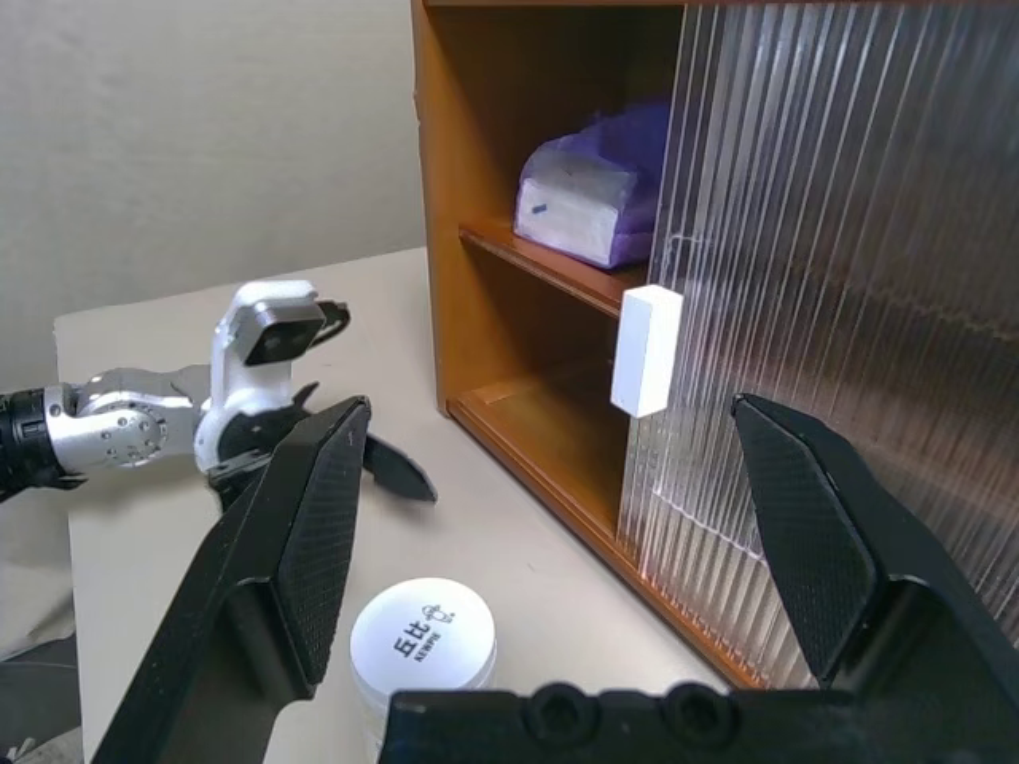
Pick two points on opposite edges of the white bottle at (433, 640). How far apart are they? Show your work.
True span ~ 5.1 cm
Opposite edges: (358, 689), (486, 606)
Apparent span = sqrt((486 - 358)**2 + (689 - 606)**2) = 153 px
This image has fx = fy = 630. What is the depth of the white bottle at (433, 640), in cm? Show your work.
Distance = focal length * true span / apparent span = 630 * 5.1 / 153 = 21.0 cm
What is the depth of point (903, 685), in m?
0.068
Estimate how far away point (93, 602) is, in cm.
32.6
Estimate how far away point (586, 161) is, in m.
0.325
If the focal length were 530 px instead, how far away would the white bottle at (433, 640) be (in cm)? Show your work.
Distance = focal length * true span / apparent span = 530 * 5.1 / 153 = 17.7 cm
